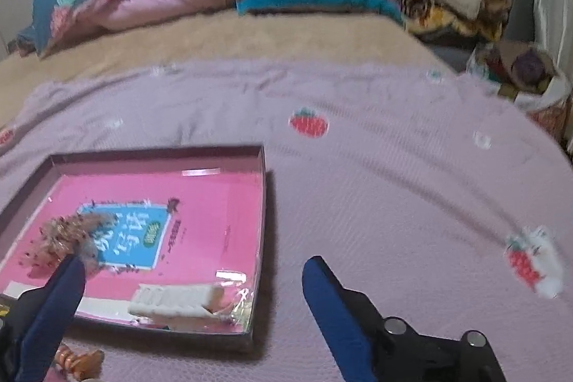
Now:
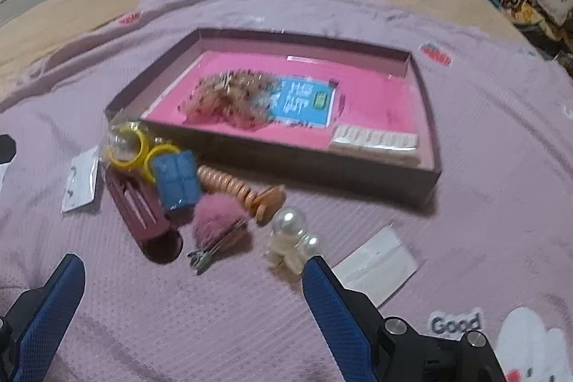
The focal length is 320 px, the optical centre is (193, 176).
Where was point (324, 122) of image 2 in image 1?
[150, 263]
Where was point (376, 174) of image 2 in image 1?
[178, 337]
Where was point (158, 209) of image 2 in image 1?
hidden
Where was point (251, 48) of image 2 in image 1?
[100, 168]
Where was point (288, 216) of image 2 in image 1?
out of view
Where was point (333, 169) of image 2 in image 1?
[137, 334]
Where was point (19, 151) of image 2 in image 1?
out of view
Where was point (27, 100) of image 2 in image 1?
out of view
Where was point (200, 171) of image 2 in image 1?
hidden
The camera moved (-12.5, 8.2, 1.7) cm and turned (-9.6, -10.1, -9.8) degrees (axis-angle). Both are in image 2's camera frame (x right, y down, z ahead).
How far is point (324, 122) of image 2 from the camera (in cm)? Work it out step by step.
Same point in image 1: (150, 263)
Lens distortion: too large to triangulate
Depth: about 29.4 cm
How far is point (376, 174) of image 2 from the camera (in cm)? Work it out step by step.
Same point in image 1: (178, 337)
Lens distortion: too large to triangulate
Depth: about 21.0 cm
